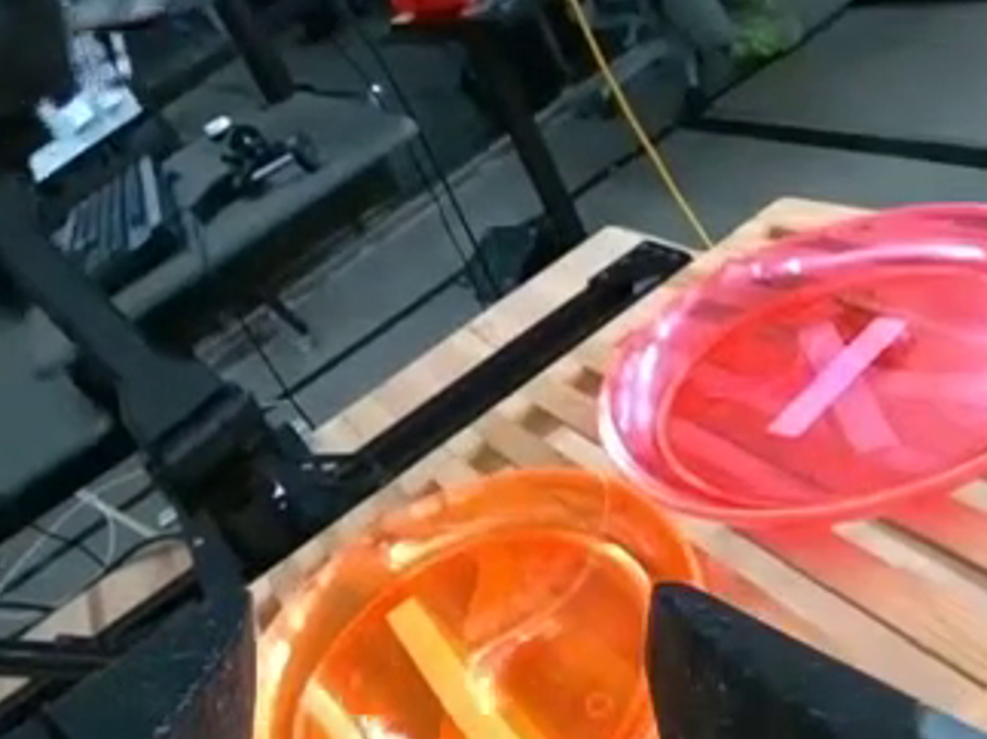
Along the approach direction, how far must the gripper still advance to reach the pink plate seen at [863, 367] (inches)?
I'd say 8.7 inches.
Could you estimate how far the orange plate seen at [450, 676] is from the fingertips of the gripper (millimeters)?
That's about 213 millimeters.
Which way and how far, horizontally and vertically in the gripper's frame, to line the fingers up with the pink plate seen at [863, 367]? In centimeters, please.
To line the gripper up with the pink plate seen at [863, 367] in its own frame, it should move 15.5 centimeters right and 3.2 centimeters down.
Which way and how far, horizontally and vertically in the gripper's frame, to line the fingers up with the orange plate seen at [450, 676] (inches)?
Move the gripper 0.7 inches right and 4.7 inches down.
